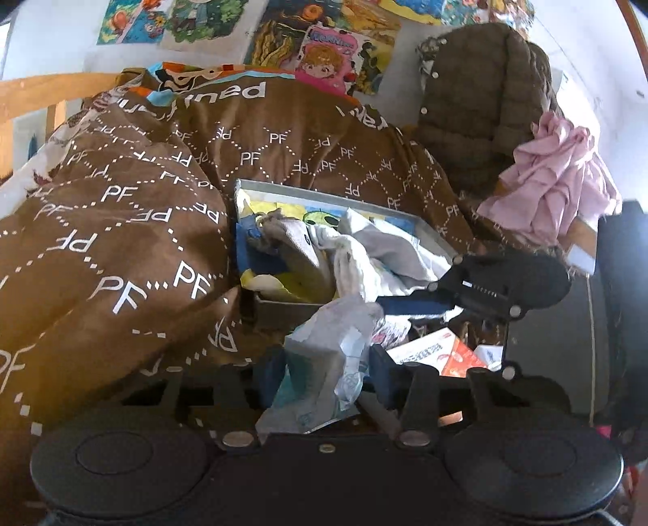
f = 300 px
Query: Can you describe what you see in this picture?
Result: My black gripper is in front of an open box of crumpled cloth items on brown patterned bedding, with a crinkly plastic bag and an orange-and-white box nearby, and a puffer jacket, a pink cloth and colourful pictures on the wall behind.
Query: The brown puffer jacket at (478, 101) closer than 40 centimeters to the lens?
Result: No
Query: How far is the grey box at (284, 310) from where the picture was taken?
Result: The distance from the camera to the grey box at (284, 310) is 24.8 centimeters.
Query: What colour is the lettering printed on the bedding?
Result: The lettering on the bedding is white.
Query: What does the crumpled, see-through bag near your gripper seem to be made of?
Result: Thin, clear plastic
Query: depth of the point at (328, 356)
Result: From the viewpoint of this photo, the point at (328, 356) is 12.6 centimeters away.
